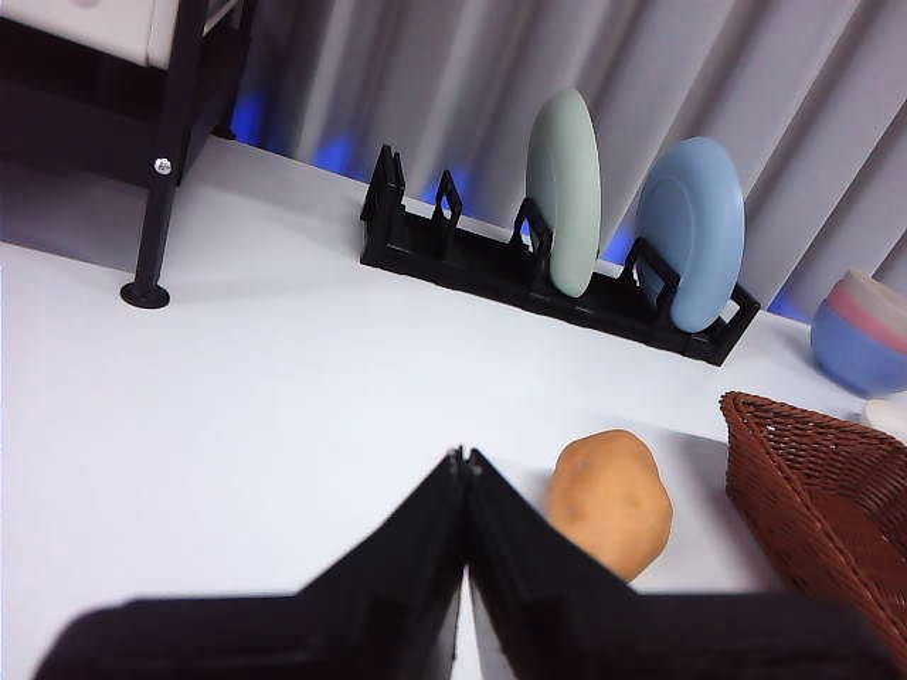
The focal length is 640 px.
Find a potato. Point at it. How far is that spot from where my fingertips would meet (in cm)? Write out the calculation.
Where the fingertips would meet: at (464, 470), depth ≈ 13.3 cm
Potato: at (610, 499), depth ≈ 31.4 cm
Ahead = object depth - fingertip depth = 31.4 - 13.3 = 18.1 cm
Right of the fingertips ≈ 7.1 cm
Down from the fingertips ≈ 5.0 cm
Straight-line distance = √(ahead² + right² + down²) = √(18.1² + 7.1² + 5.0²) = 20.1 cm
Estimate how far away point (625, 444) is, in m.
0.34
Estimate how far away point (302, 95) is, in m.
0.73
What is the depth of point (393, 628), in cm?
6.6
